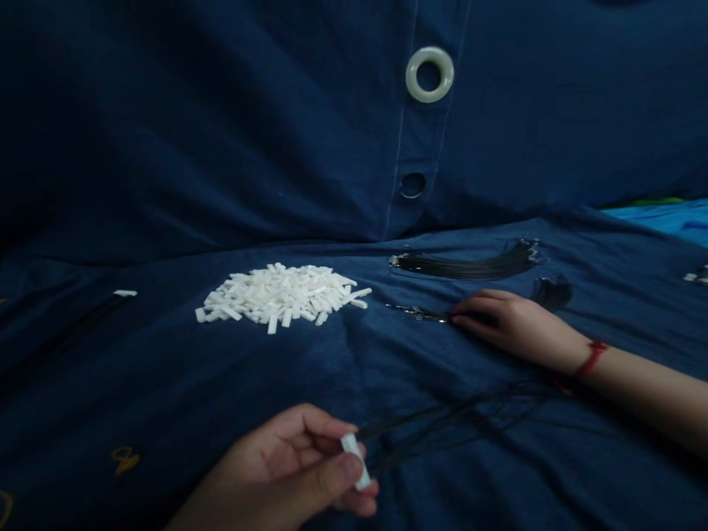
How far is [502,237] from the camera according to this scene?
49.8cm

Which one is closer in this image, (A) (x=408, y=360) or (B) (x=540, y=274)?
(A) (x=408, y=360)

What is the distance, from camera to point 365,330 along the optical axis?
0.28 metres

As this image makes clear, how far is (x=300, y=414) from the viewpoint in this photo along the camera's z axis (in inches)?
6.31

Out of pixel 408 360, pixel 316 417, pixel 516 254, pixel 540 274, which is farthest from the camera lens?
pixel 516 254

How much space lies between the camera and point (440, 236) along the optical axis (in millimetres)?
512

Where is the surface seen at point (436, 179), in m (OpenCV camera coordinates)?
(0.141, -0.195, 0.402)

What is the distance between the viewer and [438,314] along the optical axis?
0.989 feet

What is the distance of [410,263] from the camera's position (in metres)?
0.42

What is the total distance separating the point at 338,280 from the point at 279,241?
0.16m

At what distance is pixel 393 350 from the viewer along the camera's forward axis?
0.823ft

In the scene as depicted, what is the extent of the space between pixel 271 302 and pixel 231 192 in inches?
9.09

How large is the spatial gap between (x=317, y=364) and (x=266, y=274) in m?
0.19

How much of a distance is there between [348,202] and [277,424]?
0.37 metres

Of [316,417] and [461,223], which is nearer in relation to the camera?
[316,417]

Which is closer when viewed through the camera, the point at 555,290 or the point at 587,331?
the point at 587,331

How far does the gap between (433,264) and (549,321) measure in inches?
8.46

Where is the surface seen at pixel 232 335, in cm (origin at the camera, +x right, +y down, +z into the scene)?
(-14.5, 11.1, 27.9)

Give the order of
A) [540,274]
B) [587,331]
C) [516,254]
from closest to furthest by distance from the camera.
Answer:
1. [587,331]
2. [540,274]
3. [516,254]

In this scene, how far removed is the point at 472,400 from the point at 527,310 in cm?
12.1

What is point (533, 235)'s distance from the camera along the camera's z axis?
0.49 m

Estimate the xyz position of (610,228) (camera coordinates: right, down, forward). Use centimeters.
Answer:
(54.8, -10.4, 49.9)

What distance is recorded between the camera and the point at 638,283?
34.8 cm
